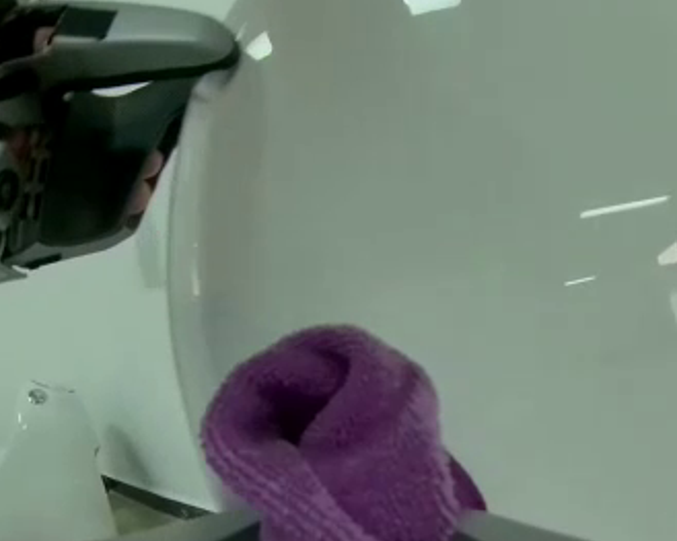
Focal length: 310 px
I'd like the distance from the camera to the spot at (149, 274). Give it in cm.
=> 66.9
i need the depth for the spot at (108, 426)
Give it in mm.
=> 894
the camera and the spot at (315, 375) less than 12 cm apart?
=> Yep.
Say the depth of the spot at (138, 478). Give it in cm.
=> 86.9
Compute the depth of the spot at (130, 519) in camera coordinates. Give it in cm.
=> 78.6
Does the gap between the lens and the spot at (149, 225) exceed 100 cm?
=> Nope.
